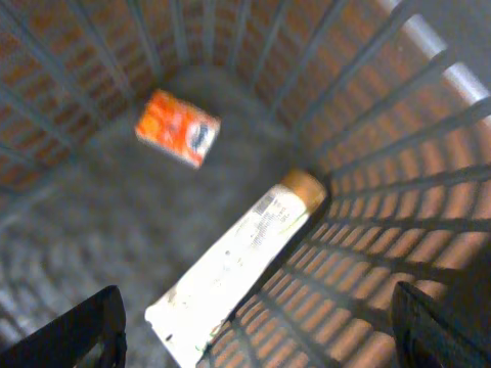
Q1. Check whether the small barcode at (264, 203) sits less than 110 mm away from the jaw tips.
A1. No.

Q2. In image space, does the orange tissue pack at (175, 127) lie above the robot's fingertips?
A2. Yes.

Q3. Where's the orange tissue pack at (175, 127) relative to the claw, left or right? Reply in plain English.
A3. To center on the orange tissue pack at (175, 127), the arm must translate left.

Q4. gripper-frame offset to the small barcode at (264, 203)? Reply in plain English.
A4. The fingertips will meet the small barcode at (264, 203) after a gripper-frame move of 0.2 in right, 3.6 in down and 8.6 in forward.

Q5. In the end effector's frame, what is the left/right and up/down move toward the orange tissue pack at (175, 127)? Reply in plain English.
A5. In the gripper frame, pointing the fingers straight at the orange tissue pack at (175, 127) calls for a shift of 3.4 in left and 1.0 in down.

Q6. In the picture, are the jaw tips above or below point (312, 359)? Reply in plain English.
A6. In the picture, the jaw tips are above point (312, 359).

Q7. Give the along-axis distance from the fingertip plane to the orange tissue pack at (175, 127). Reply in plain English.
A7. To be level with the orange tissue pack at (175, 127), the gripper must still advance 10.4 in.

